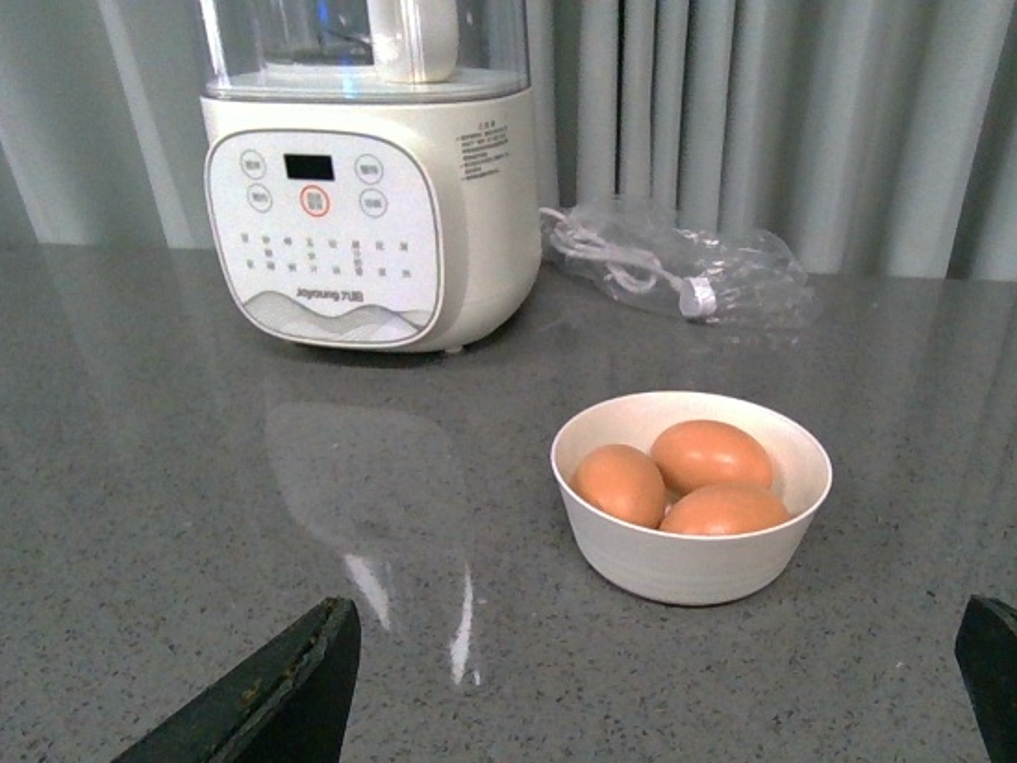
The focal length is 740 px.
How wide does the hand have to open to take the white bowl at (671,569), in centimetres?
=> 10.7 cm
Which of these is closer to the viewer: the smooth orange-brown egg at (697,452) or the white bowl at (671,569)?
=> the white bowl
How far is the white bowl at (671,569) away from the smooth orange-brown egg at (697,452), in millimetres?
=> 73 mm
